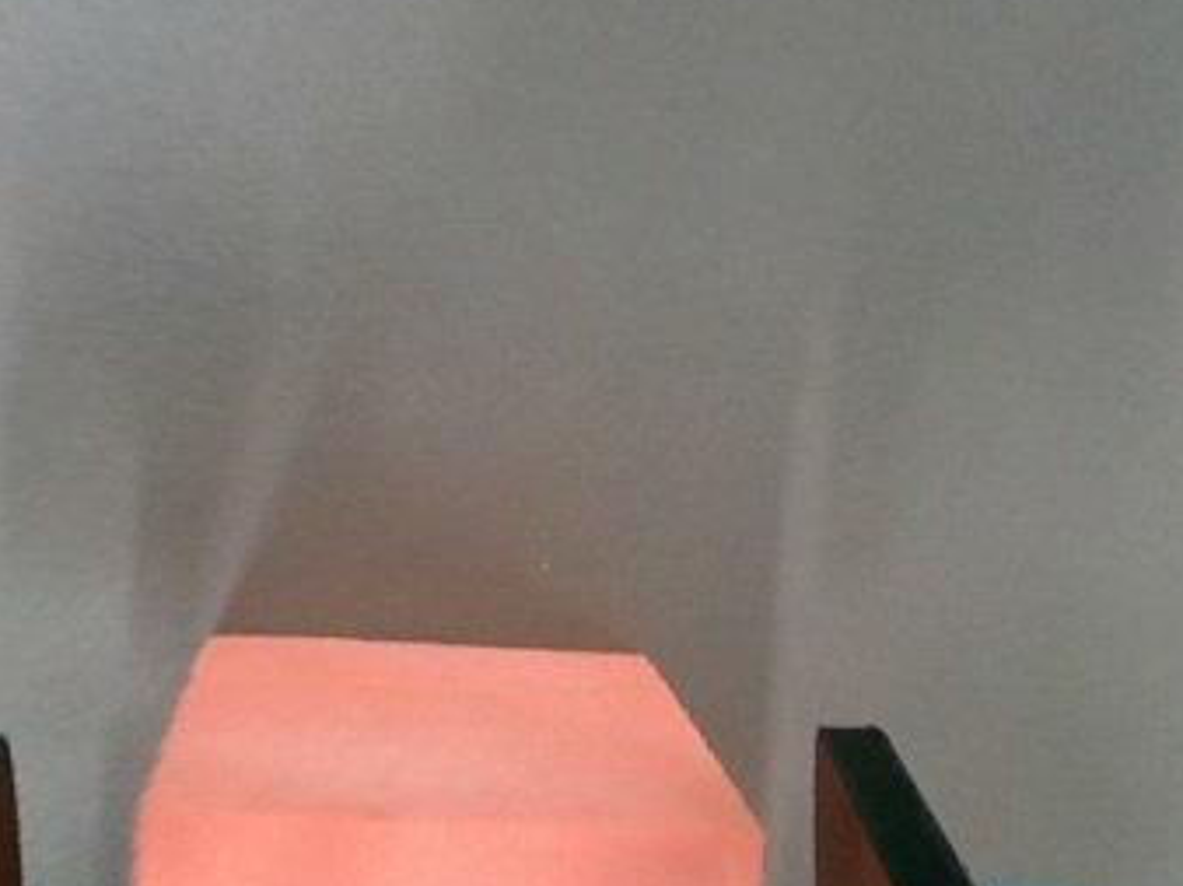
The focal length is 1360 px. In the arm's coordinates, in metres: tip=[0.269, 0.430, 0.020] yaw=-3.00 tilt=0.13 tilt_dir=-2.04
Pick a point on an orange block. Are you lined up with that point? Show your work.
Orange block: at (446, 870)
Spot straight below the gripper: (416, 754)
Offset right in the image ≈ 0.002 m
Offset up in the image ≈ 0.004 m
Image right, in the arm's axes = (cos(yaw), sin(yaw)) = (cos(-3.00), sin(-3.00)) = (-0.990, -0.141)
Image up, in the arm's axes = (-sin(yaw), cos(yaw)) = (0.141, -0.990)
Move = offset right * image right + offset up * image up = 0.002 * (-0.990, -0.141) + 0.004 * (0.141, -0.990) = (-0.001, -0.004) m
New position = tip + move = (0.269, 0.430) + (-0.001, -0.004) = (0.268, 0.426) m
Length of the move = sqrt((-0.001)^2 + (-0.004)^2) = 0.004 m
Lined up (within 0.02 m)? 0.004 < 0.02, so yes
